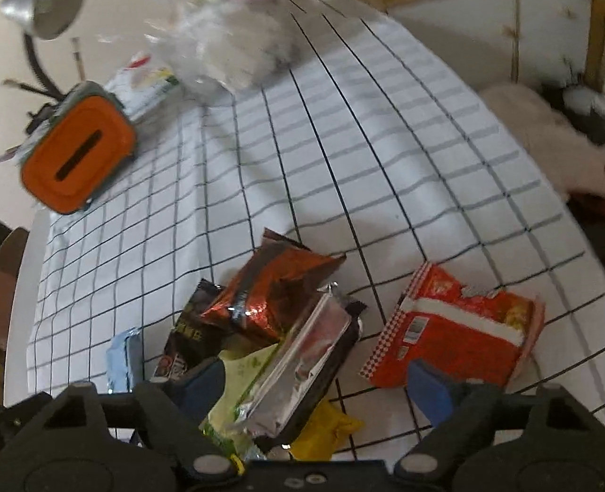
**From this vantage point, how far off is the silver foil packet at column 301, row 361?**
The distance from the camera to the silver foil packet at column 301, row 361 comes out to 20.9 cm.

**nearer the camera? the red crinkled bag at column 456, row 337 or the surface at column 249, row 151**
Of the red crinkled bag at column 456, row 337 and the surface at column 249, row 151, the shallower in depth is the red crinkled bag at column 456, row 337.

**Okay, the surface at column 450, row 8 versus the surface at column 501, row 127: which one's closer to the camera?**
Of the surface at column 450, row 8 and the surface at column 501, row 127, the camera is closer to the surface at column 501, row 127.

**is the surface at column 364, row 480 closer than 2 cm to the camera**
No.

